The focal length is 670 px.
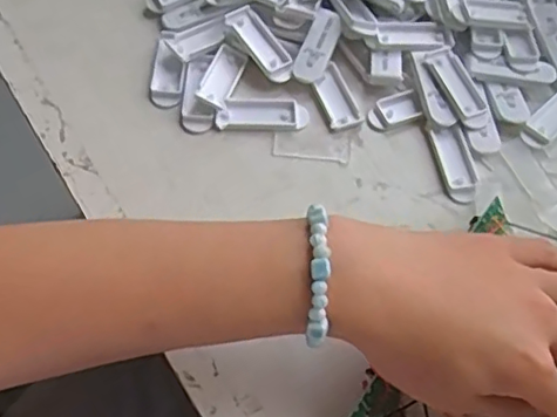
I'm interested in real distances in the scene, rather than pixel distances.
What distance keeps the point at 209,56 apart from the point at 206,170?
0.081 m

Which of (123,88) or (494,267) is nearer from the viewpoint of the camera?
(494,267)

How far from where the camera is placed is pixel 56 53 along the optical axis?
451 mm

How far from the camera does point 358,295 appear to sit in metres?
0.279

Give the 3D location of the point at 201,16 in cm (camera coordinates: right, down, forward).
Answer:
(-5.3, -13.0, 45.2)

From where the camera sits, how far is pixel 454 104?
42.3 cm

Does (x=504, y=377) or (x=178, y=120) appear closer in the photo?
(x=504, y=377)

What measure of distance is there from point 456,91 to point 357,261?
19.2cm

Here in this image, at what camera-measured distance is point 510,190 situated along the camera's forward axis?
1.322ft

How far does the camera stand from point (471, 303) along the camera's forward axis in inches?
11.34

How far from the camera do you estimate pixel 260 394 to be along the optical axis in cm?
34.4

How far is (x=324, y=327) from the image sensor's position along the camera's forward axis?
10.90 inches

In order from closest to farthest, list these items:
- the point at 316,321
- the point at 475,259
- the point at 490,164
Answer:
the point at 316,321 → the point at 475,259 → the point at 490,164

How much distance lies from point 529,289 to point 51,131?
29.3 centimetres

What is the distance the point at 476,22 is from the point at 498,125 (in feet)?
0.237

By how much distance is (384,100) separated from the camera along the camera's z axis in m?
0.430

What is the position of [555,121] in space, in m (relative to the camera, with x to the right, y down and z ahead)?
(0.175, -0.055, 0.423)

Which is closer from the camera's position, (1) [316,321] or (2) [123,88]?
(1) [316,321]

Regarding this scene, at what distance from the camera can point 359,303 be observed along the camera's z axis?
0.280 m

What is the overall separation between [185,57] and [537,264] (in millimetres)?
252

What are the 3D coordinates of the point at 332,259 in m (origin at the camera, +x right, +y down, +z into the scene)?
(0.023, 0.021, 0.279)

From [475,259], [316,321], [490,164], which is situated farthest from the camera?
[490,164]
